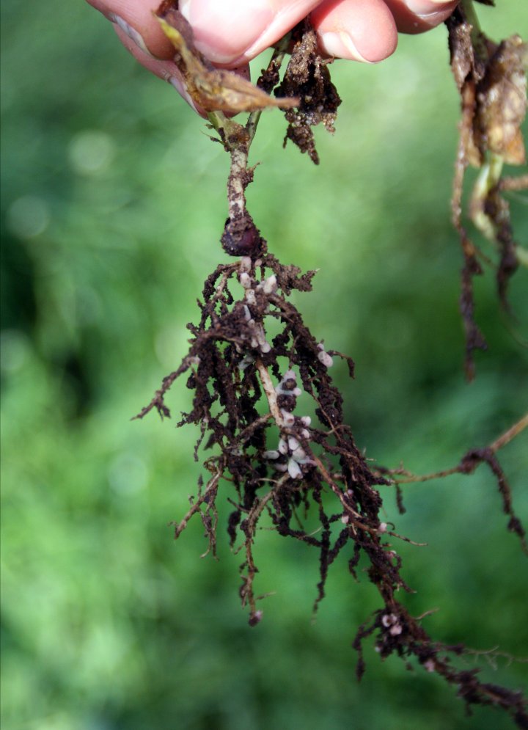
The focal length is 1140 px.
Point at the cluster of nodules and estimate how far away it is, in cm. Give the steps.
Location: (288, 441)
Edges: (289, 370), (292, 478)
Apparent size = sqrt((292 - 289)^2 + (478 - 370)^2) = 108 px
Actual size ≈ 2.4 cm
Distance from the camera = focal length * actual size / apparent size = 1140 * 2.4 / 108 = 25.3 cm
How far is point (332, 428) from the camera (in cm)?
25.7
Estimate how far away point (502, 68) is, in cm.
26.8
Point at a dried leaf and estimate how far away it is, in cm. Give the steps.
Location: (210, 77)
Edges: (157, 15), (254, 111)
Apparent size = sqrt((254 - 157)^2 + (111 - 15)^2) = 136 px
Actual size ≈ 2.9 cm
Distance from the camera = focal length * actual size / apparent size = 1140 * 2.9 / 136 = 24.3 cm
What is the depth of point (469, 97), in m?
0.270
